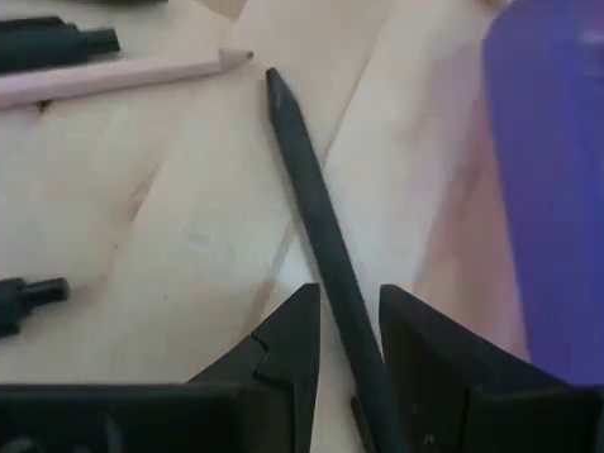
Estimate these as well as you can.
Prompt: Answer this for the image: the surface at [196, 316] closer to the camera than the surface at [391, 120]? Reply YES or NO.
Response: YES

Prompt: What's the depth to the surface at [128, 203]? I need it in cm. Use a full sentence.
Response: The range from the camera to the surface at [128, 203] is 11.5 centimeters.

Prompt: Range to the surface at [466, 244]? I need it in cm. Use a full sentence.
Response: The camera is separated from the surface at [466, 244] by 14.4 centimeters.

Prompt: Please tell me the depth of the surface at [313, 101] as seen from the camera. I need it in cm. Use a full sentence.
Response: The camera sees the surface at [313, 101] at a depth of 13.4 centimeters.

Prompt: distance the surface at [128, 203] and the surface at [419, 118]
I need it in cm. Use a full sentence.
Response: From the surface at [128, 203] to the surface at [419, 118] it is 10.0 centimeters.

Prompt: How much more remote from the camera is the surface at [419, 118] than the surface at [557, 306]? I need it in cm. Use a full sentence.
Response: The extra depth of the surface at [419, 118] over the surface at [557, 306] is 2.3 centimeters.

